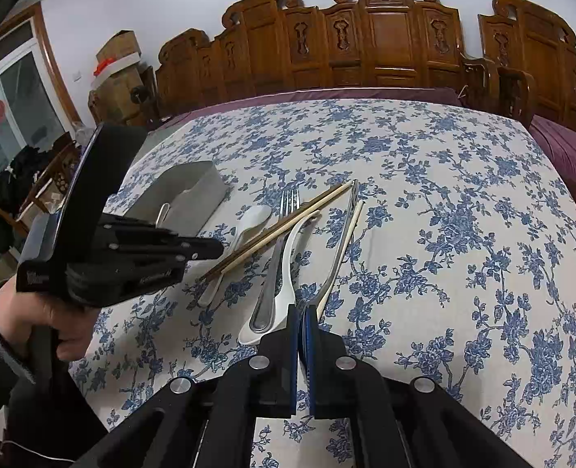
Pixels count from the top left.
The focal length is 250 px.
Is the separation between pixel <177, 99> and the camera under 1 m? (Y/N)

N

Is the separation between pixel <382, 290> and the camera under 0.3 m? (Y/N)

Y

Is the separation between pixel <321, 59> and the camera under 0.5 m? (Y/N)

N

